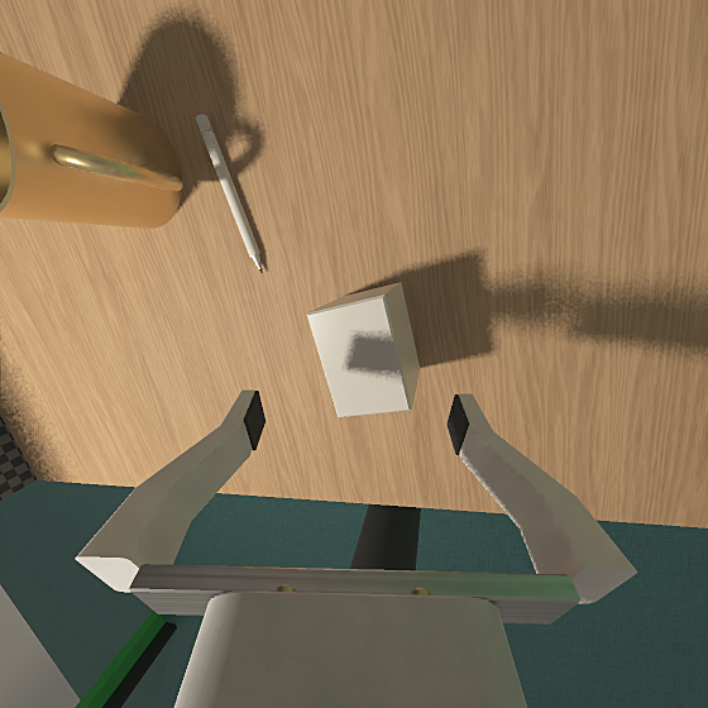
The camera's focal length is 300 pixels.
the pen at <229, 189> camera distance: 22.3 cm
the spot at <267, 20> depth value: 19.0 cm
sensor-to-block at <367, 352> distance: 16.9 cm
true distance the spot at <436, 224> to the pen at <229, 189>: 15.4 cm
